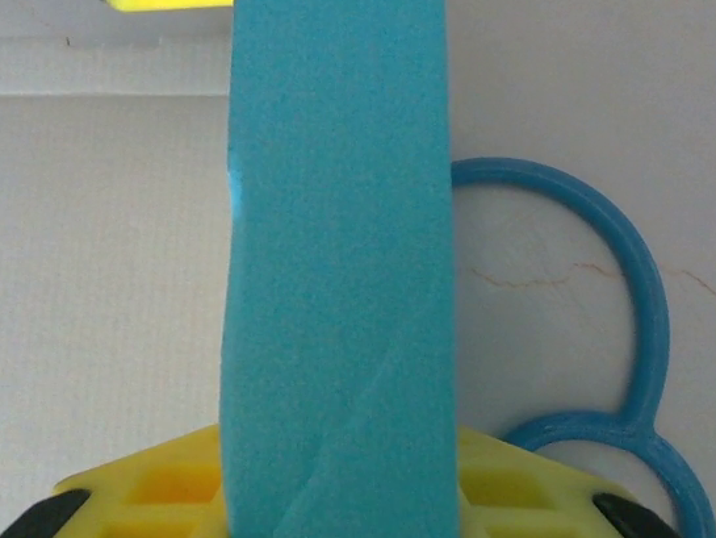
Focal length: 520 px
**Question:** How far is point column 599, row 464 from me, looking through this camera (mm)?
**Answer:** roughly 168 mm

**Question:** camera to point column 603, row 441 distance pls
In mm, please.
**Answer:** roughly 164 mm

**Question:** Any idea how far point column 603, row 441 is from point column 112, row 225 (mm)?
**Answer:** roughly 206 mm

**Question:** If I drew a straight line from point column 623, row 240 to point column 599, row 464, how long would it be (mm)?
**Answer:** roughly 72 mm

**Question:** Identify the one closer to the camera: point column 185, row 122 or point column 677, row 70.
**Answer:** point column 677, row 70

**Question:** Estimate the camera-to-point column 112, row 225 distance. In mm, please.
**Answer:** roughly 222 mm

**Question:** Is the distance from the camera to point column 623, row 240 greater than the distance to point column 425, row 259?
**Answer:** yep

